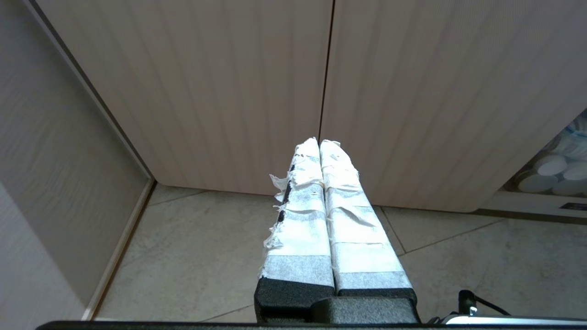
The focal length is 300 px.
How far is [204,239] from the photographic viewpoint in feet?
2.548

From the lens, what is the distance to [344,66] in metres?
0.455

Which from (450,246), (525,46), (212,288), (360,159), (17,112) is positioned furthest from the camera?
(450,246)

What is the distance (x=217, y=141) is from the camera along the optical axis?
637 millimetres

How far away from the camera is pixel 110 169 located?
2.232 ft

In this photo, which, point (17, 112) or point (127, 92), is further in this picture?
point (127, 92)

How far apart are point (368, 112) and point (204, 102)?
292mm

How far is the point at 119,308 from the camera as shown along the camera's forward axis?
0.678m

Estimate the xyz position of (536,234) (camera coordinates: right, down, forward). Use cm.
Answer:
(64.6, 18.3, 79.3)

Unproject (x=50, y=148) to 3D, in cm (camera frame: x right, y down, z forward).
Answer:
(-41.6, -2.9, 52.2)

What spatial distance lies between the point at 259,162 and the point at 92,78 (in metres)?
0.345

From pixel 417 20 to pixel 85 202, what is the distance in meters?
0.675

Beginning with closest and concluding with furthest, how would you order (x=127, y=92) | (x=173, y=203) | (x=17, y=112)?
1. (x=17, y=112)
2. (x=127, y=92)
3. (x=173, y=203)

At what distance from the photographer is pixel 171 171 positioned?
0.753 metres

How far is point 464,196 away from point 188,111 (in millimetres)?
639

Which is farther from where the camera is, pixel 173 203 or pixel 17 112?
pixel 173 203

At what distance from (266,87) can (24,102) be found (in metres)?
0.373

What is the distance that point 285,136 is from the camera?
1.968 ft

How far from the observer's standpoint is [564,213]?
76.9cm

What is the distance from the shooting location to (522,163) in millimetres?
589

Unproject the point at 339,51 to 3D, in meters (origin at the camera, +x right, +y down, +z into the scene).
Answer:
(0.068, -0.164, 0.435)

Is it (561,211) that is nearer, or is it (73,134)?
(73,134)

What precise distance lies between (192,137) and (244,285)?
361 mm
